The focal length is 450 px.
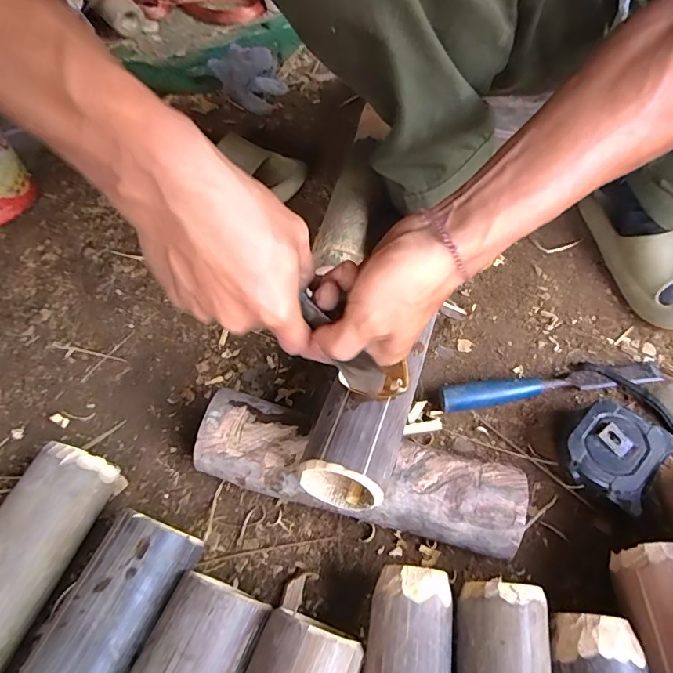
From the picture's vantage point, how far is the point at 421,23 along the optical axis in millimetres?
208

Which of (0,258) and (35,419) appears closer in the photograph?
(35,419)

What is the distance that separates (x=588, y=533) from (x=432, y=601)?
176 mm

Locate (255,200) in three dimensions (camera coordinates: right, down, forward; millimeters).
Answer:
(-40, -70, 241)

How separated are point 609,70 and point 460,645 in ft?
1.192

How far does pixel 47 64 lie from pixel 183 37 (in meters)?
0.923

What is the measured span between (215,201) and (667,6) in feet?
0.887

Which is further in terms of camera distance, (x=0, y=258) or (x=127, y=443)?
(x=0, y=258)

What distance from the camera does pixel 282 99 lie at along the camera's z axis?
30.98 inches

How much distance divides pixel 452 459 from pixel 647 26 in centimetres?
31.1

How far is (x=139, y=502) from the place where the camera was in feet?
1.357

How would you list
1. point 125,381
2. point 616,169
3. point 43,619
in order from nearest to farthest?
point 616,169 → point 43,619 → point 125,381

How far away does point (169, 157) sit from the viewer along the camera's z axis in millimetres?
221

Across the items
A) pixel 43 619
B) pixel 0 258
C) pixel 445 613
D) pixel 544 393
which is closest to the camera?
pixel 445 613

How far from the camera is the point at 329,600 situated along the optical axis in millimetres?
352

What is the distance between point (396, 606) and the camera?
292mm

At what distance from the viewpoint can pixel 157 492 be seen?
41.6 cm

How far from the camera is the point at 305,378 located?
473 mm

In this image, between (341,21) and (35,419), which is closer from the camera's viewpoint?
(341,21)

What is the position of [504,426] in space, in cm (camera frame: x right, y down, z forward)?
(16.7, 9.0, 43.1)

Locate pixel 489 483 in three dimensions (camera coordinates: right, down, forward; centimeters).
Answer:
(12.4, 11.8, 35.0)

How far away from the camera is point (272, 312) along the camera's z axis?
0.827 ft

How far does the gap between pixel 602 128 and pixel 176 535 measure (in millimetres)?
377
